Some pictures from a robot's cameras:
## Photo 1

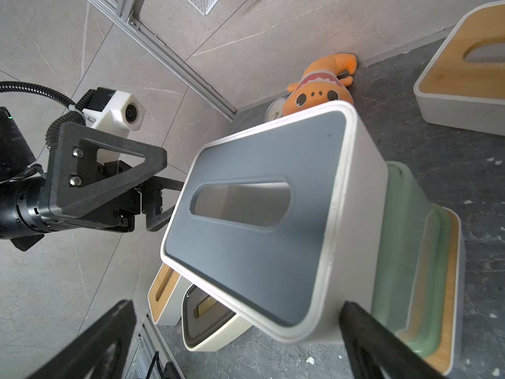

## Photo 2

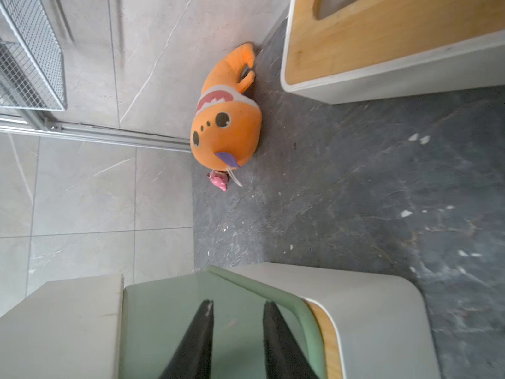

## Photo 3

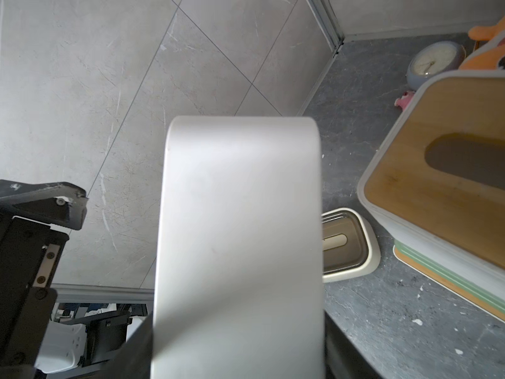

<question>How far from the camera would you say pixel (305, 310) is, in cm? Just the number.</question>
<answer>6.9</answer>
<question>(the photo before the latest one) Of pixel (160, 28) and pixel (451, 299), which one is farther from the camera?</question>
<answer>pixel (160, 28)</answer>
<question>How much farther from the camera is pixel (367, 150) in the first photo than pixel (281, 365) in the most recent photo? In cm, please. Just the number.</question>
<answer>5.1</answer>
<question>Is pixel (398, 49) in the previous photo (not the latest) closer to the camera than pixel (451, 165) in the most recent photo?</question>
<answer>yep</answer>
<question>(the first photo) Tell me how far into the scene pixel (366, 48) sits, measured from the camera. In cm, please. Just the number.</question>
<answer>45.5</answer>
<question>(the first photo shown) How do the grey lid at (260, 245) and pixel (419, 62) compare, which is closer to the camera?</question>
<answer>grey lid at (260, 245)</answer>
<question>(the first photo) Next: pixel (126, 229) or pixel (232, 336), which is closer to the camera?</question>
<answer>pixel (126, 229)</answer>
